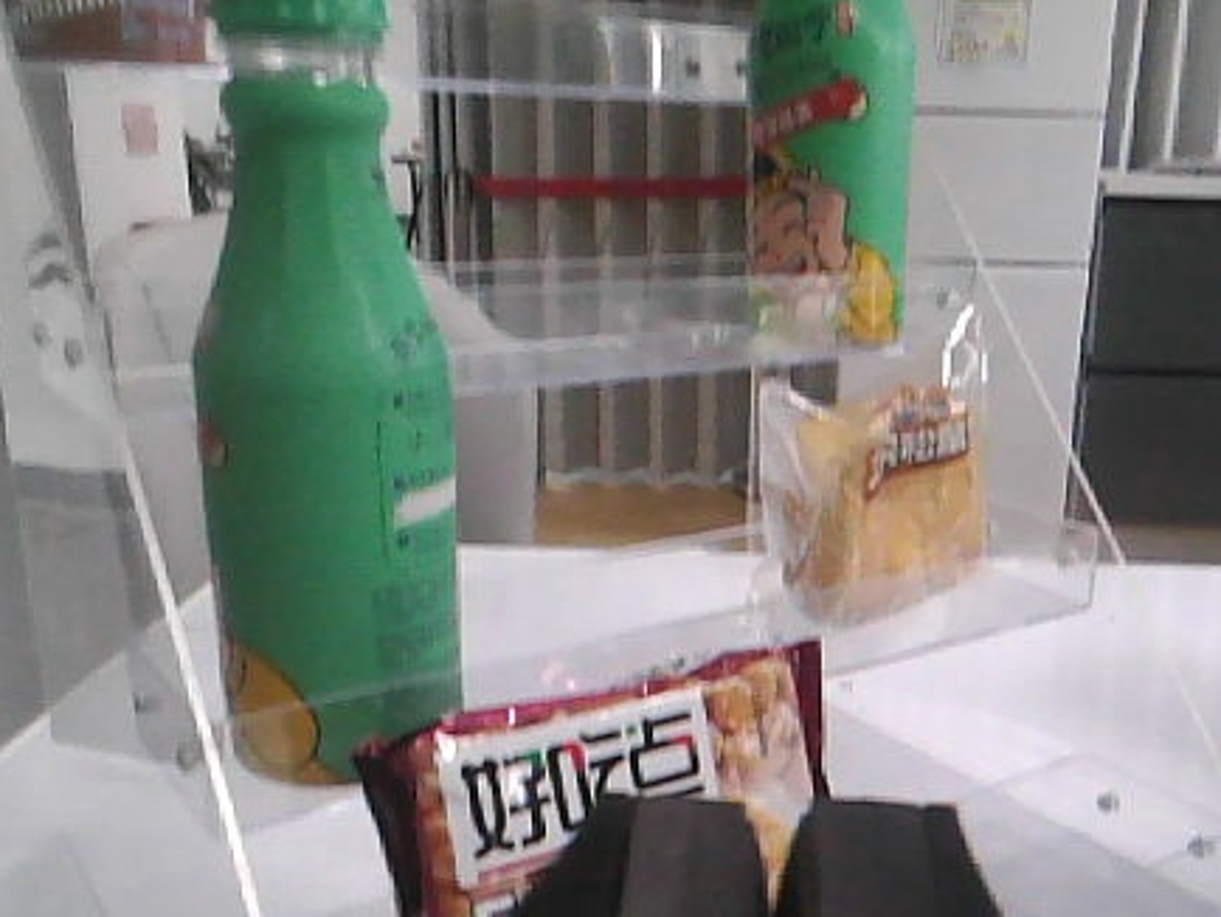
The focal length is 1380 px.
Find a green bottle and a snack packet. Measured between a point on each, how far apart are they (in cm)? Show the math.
Green bottle: pixel (322, 367), depth ≈ 34.5 cm
Snack packet: pixel (479, 800), depth ≈ 35.0 cm
Difference across the image ≈ 11.5 cm
Depth difference = 35.0 − 34.5 = 0.5 cm
Distance = √(difference across the image² + depth difference²) = √(11.5² + 0.5²) = 11.5 cm
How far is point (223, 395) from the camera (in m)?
0.35
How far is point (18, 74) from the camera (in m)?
0.43
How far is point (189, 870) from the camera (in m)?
0.53
